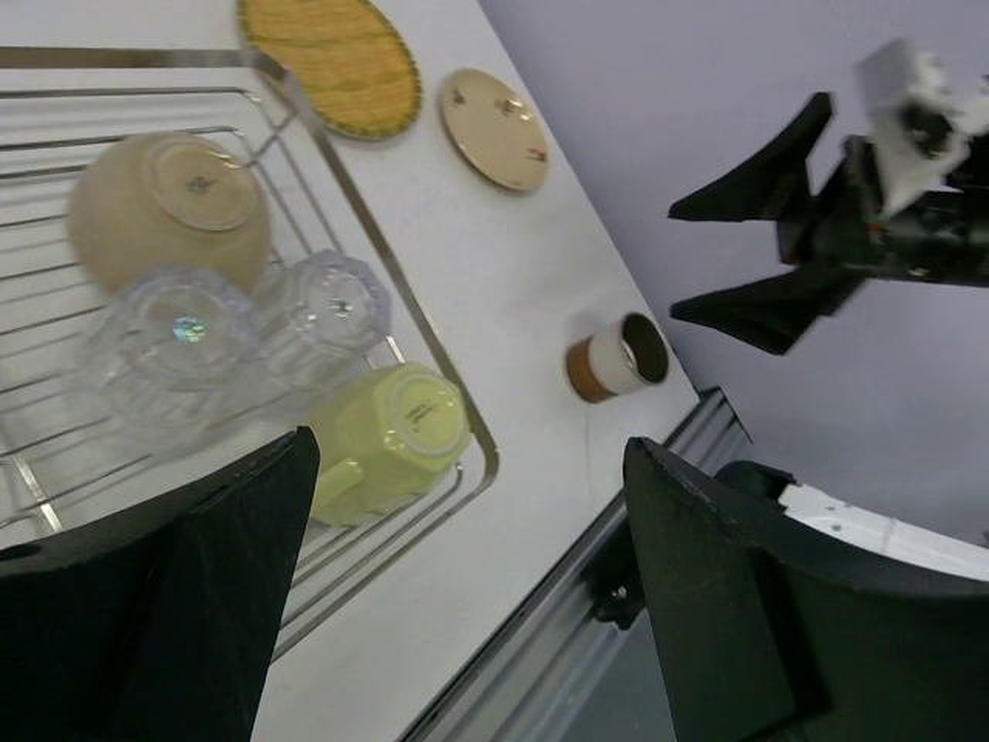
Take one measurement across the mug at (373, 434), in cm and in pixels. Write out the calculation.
Actual span ≈ 7.5 cm
Opposite edges: (347, 385), (410, 502)
Apparent span = √((410 − 347)² + (502 − 385)²) = 133 px
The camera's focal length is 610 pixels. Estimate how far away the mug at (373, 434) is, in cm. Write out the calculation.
Depth = focal length × actual span ÷ apparent span = 610 × 7.5 ÷ 133 = 34.4 cm
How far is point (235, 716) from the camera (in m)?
0.10
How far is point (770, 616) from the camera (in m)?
0.07
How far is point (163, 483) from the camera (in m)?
0.36
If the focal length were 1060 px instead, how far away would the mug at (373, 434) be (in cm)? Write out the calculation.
Depth = focal length × actual span ÷ apparent span = 1060 × 7.5 ÷ 133 = 59.8 cm
